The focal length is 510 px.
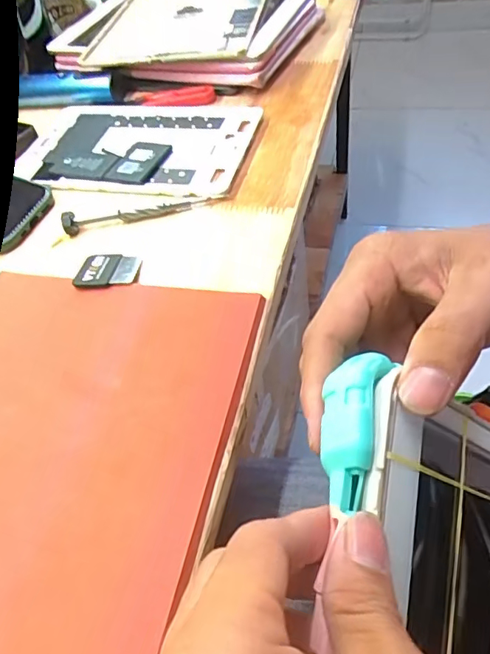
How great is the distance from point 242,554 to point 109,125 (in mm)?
434

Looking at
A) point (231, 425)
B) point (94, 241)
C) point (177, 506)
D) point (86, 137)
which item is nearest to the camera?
point (177, 506)

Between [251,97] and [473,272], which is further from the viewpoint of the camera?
[251,97]

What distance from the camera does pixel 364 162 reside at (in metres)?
1.787

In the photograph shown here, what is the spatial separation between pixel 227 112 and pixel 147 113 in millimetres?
77

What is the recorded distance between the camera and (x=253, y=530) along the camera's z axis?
0.150m

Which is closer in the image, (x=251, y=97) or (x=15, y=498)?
(x=15, y=498)

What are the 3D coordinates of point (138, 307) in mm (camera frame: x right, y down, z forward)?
(-68, -12, 327)

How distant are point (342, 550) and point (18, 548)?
0.165 m

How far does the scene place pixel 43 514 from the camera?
24.9cm

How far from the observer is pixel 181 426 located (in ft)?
0.894

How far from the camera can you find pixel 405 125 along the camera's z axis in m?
1.624

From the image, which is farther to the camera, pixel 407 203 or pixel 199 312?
pixel 407 203

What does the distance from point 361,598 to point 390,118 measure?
1698 millimetres

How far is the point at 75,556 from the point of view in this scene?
236 millimetres

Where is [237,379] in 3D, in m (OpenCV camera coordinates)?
(-0.004, 0.029, 0.291)

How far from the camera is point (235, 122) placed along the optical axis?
17.79 inches

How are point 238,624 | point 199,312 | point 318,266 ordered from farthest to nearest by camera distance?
1. point 318,266
2. point 199,312
3. point 238,624

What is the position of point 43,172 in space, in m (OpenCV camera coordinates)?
(-0.172, -0.132, 0.439)

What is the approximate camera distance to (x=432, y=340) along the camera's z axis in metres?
0.186

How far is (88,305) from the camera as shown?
0.332 meters

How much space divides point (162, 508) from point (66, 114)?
401mm
